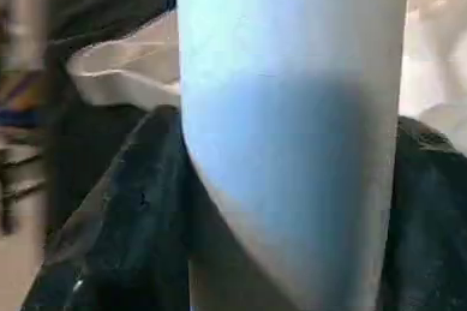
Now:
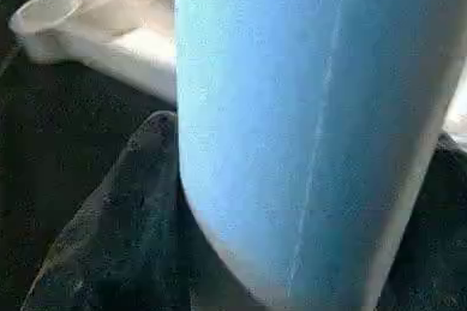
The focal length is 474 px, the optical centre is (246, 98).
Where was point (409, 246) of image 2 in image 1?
on the gripper
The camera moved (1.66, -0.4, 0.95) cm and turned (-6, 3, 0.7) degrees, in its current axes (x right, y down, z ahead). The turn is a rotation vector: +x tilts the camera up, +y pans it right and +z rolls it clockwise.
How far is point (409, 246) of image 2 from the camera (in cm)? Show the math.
In image 1: it moves with the camera, so can't triangulate
Depth ≈ 8.1 cm
